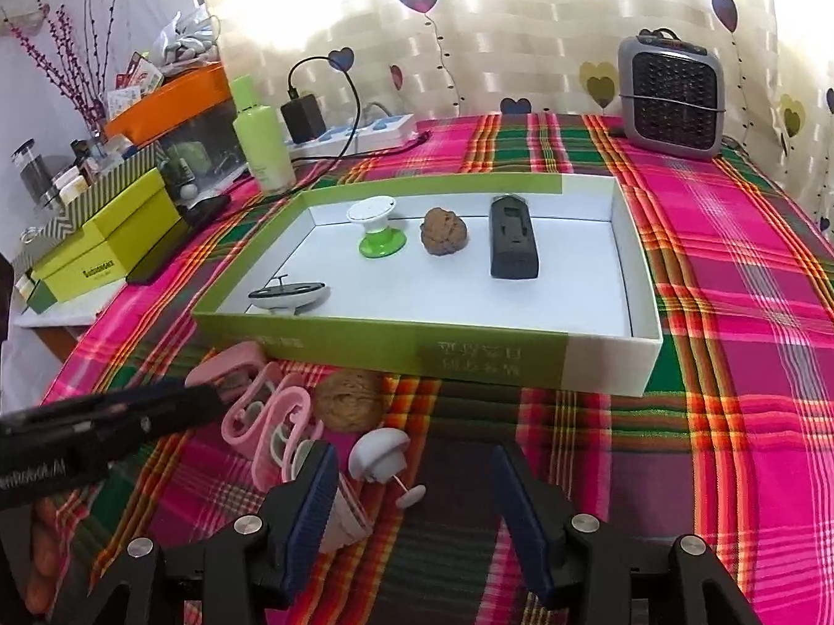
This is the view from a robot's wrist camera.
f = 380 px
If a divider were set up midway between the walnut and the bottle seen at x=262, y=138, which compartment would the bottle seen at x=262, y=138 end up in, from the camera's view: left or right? left
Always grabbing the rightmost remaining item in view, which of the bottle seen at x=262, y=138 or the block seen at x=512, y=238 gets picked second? the bottle
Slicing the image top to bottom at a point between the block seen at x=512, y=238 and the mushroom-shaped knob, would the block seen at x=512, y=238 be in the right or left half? right
